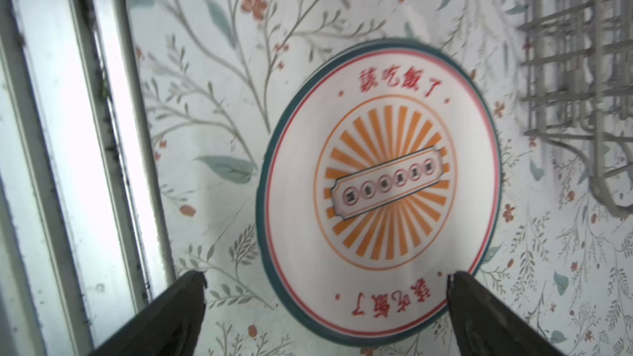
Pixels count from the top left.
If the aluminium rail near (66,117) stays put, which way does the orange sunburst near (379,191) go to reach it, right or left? left
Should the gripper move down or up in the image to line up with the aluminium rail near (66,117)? up
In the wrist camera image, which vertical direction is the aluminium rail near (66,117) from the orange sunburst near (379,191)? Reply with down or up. up
